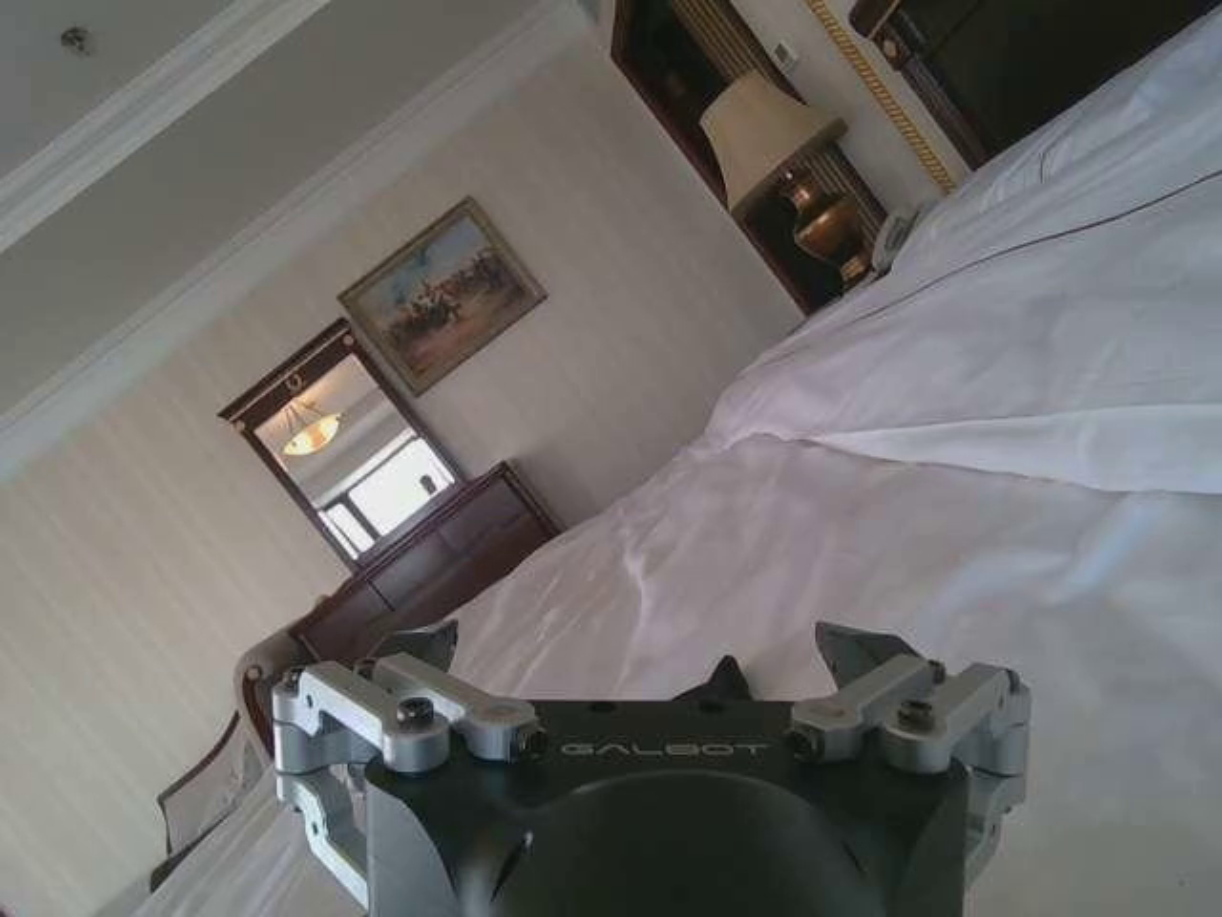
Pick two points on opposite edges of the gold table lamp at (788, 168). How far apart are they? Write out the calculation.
Actual span ≈ 56.2 cm
Endpoints: (705, 115), (856, 211)
Span in the image = √((856 - 705)² + (211 - 115)²) = 179 px
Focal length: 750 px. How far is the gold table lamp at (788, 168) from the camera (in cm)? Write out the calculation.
Distance = focal length × actual span / span in the image = 750 × 56.2 / 179 = 235.5 cm
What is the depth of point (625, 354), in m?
3.615
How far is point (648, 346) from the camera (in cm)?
361.8
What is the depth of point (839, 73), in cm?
217.3
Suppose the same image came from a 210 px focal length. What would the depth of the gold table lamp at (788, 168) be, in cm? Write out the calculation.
Distance = focal length × actual span / span in the image = 210 × 56.2 / 179 = 65.9 cm
